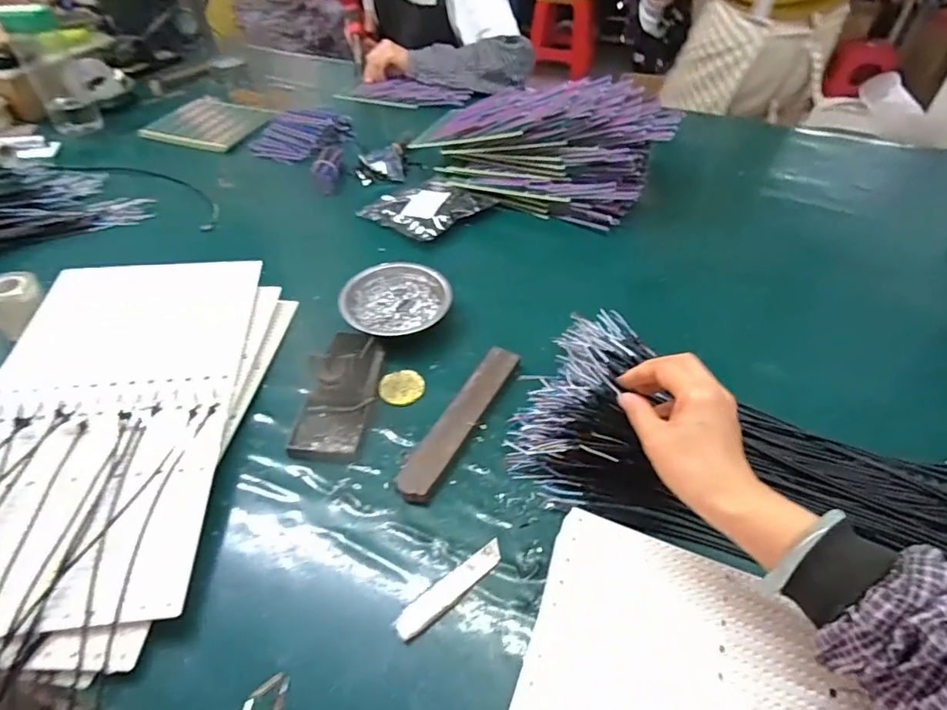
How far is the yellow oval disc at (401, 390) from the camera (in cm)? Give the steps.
Edges: (378, 388), (425, 388)
Real size ~ 5.1 cm
Size in pixels = 425 - 378 = 47 px
Focal length ~ 530 px
Distance from the camera = focal length * real size / size in pixels = 530 * 5.1 / 47 = 57.5 cm
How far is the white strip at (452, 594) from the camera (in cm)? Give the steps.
Edges: (396, 634), (499, 548)
Real size ~ 10.8 cm
Size in pixels = sqrt((499 - 396)**2 + (634 - 548)**2) = 134 px
Distance from the camera = focal length * real size / size in pixels = 530 * 10.8 / 134 = 42.7 cm
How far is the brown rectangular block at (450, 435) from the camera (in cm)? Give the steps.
Edges: (505, 349), (404, 500)
Real size ~ 18.4 cm
Size in pixels = sqrt((505 - 404)**2 + (500 - 349)**2) = 182 px
Distance from the camera = focal length * real size / size in pixels = 530 * 18.4 / 182 = 53.6 cm
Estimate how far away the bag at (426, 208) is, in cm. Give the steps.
Edges: (357, 215), (496, 203)
Real size ~ 21.1 cm
Size in pixels = sqrt((496 - 357)**2 + (215 - 203)**2) = 140 px
Distance from the camera = focal length * real size / size in pixels = 530 * 21.1 / 140 = 79.9 cm
